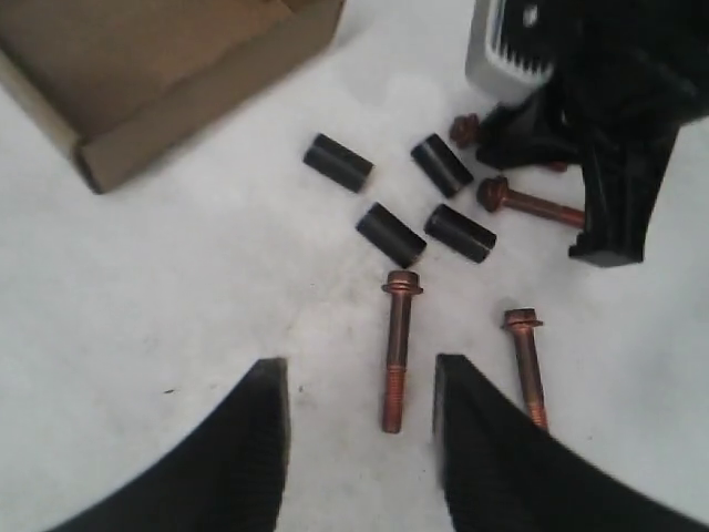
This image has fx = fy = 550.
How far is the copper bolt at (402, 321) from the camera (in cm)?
23.6
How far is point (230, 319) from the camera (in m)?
0.23
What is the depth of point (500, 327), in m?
0.25
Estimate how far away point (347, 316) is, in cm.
24.1
